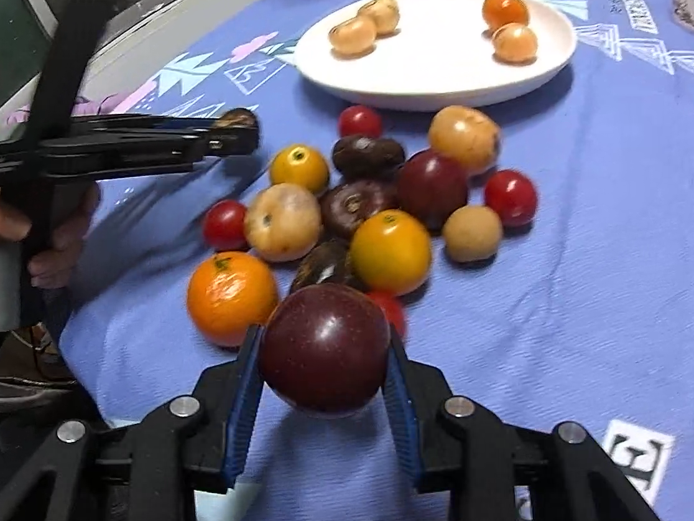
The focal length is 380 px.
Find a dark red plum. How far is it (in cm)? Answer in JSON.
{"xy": [324, 348], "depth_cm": 9.5}
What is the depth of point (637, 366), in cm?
11.8
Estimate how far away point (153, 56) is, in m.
1.250
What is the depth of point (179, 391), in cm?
17.5
